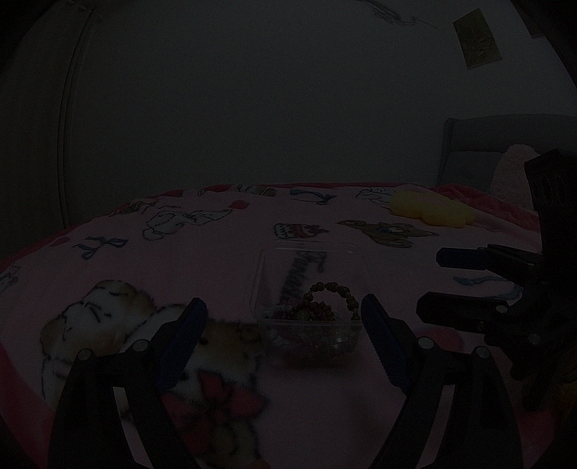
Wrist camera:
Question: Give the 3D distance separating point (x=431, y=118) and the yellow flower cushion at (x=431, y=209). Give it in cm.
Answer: 117.8

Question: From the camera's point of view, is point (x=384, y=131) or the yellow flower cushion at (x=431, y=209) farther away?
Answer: point (x=384, y=131)

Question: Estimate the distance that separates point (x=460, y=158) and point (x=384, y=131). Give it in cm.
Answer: 57.5

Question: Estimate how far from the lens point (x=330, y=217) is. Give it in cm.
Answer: 57.2

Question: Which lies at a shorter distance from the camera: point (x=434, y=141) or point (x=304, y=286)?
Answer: point (x=304, y=286)

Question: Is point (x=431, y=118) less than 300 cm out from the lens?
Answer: yes

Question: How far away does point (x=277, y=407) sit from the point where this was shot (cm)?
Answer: 12.3

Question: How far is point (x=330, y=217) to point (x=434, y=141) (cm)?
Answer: 132.5

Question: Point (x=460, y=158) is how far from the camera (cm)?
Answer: 106.5

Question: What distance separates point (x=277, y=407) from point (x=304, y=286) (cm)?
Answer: 16.1

